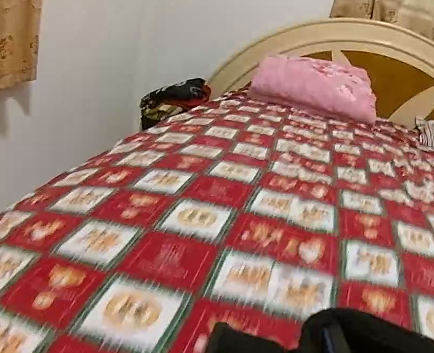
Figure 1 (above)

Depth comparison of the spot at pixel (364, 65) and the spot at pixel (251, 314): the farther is the spot at pixel (364, 65).
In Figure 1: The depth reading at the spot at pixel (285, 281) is 0.3 meters.
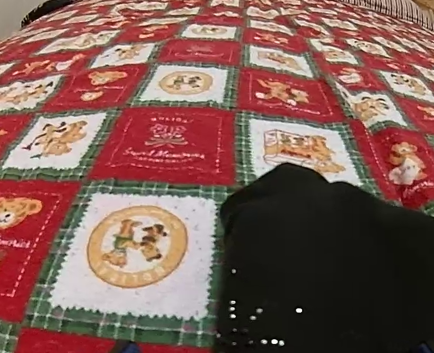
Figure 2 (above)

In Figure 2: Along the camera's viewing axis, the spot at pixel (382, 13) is 1.1 meters out.
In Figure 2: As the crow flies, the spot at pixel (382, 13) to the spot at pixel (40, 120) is 1.3 meters.
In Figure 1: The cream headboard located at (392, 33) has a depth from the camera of 1.3 meters.
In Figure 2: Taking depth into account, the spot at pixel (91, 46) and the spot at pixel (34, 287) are 0.4 meters apart.
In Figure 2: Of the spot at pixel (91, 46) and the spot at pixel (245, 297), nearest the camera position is the spot at pixel (245, 297).
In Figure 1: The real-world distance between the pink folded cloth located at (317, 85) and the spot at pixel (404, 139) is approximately 0.4 meters.
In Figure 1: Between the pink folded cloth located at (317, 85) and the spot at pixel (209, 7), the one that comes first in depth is the pink folded cloth located at (317, 85).
